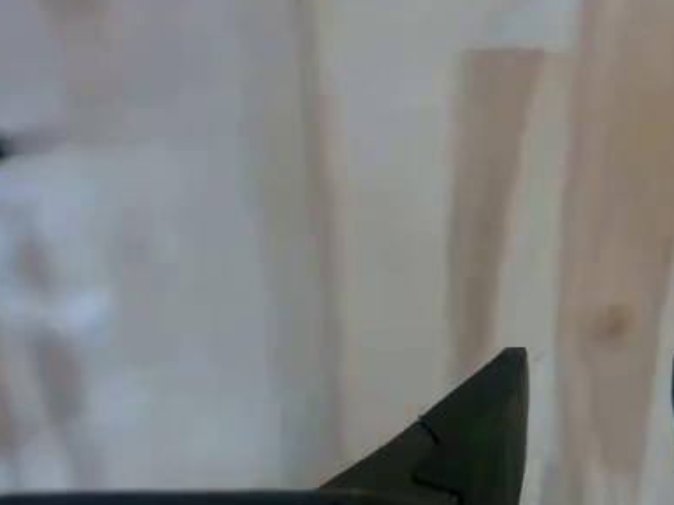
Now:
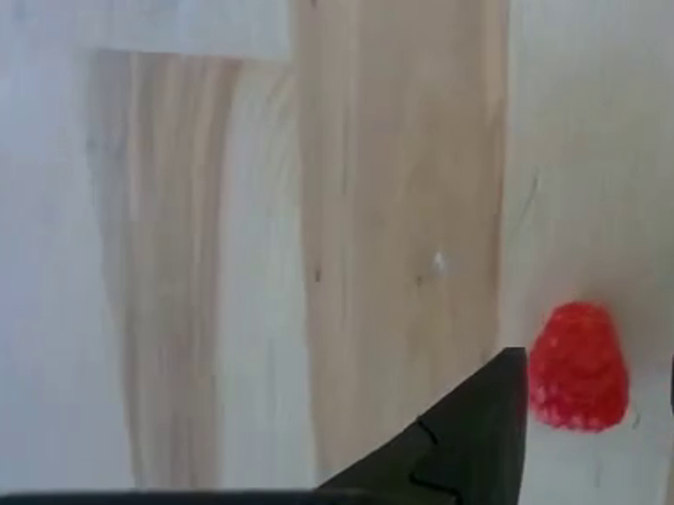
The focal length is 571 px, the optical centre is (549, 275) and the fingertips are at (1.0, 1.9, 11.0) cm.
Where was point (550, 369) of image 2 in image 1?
out of view
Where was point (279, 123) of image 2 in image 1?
[561, 96]
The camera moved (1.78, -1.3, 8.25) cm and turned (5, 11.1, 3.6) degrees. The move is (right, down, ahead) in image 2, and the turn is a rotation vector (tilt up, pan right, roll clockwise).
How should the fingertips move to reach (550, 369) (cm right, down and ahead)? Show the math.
In image 1: out of view, so can't triangulate
Depth by eye ~ 11.8 cm
Right of the camera = (x - centre x) * depth / focal length = (550 - 549) * 11.8 / 571 = 0.0 cm
Down from the camera = (y - centre y) * depth / focal length = (369 - 275) * 11.8 / 571 = 1.9 cm
From the fingertips = (right, down, depth) - fingertips = (0.0, 1.9, 11.8) - (1.0, 1.9, 11.0) = (-1.0, 0.0, 0.8) cm
Is that point where the fingertips would close? maybe
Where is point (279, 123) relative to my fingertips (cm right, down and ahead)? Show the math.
In image 1: (561, 96)
Lens distortion: small
Corrected for the turn = (561, 96) rotated by (-5, -11.1, -3.6) degrees = (441, 150)
Disparity in x = 441 - 279 = 162 px
Pixels from centre = 441 - 549 = -108 px
Depth = (focal length * move right - pixels from centre * move ahead) / disparity = (571 * 1.78 - (-108) * 8.25) / 162 = (1016.38 - (-891)) / 162 = 1907.38 / 162 = 11.8 cm
Right of the camera = (x - centre x) * depth / focal length = (279 - 549) * 11.8 / 571 = -5.6 cm
Down from the camera = (y - centre y) * depth / focal length = (123 - 275) * 11.8 / 571 = -3.1 cm
From the fingertips = (right, down, depth) - fingertips = (-5.6, -3.1, 11.8) - (1.0, 1.9, 11.0) = (-6.6, -5.0, 0.8) cm
Is that point where the fingertips would close? no
